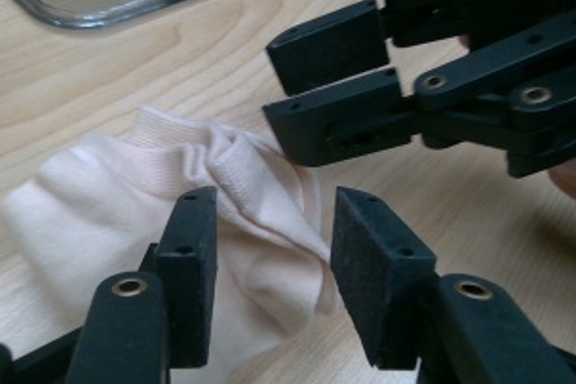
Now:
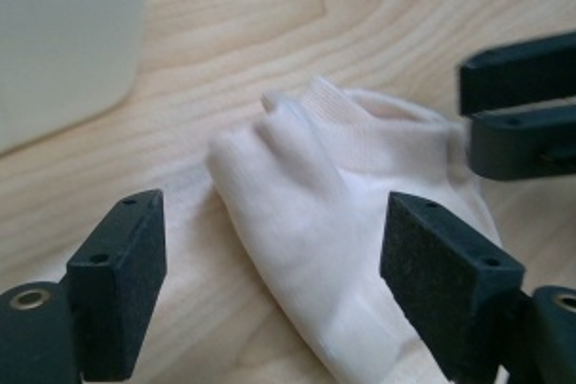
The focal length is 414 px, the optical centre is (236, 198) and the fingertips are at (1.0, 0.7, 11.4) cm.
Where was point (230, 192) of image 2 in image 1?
[23, 247]
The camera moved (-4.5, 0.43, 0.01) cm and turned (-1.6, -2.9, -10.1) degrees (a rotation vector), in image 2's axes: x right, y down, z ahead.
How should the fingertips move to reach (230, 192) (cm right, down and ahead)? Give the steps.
Same point in image 1: (23, 247)
Lens distortion: small
Corrected for the turn = (23, 247) rotated by (1.6, 2.9, 10.1) degrees = (45, 199)
Disparity in x = 45 - 230 = -185 px
Pixels from centre = 45 - 236 = -191 px
Depth = (focal length × move right - pixels from centre × move ahead) / disparity = (414 × (-4.5) - (-191) × 0.01) / (-185) = (-1863 - (-1.91)) / (-185) = -1861.09 / (-185) = 10.1 cm
Right of the camera = (x - centre x) × depth / focal length = (230 - 236) × 10.1 / 414 = -0.1 cm
Down from the camera = (y - centre y) × depth / focal length = (192 - 198) × 10.1 / 414 = -0.1 cm
From the fingertips = (right, down, depth) - fingertips = (-0.1, -0.1, 10.1) - (1.0, 0.7, 11.4) = (-1.1, -0.8, -1.3) cm
Is that point where the fingertips would close? maybe
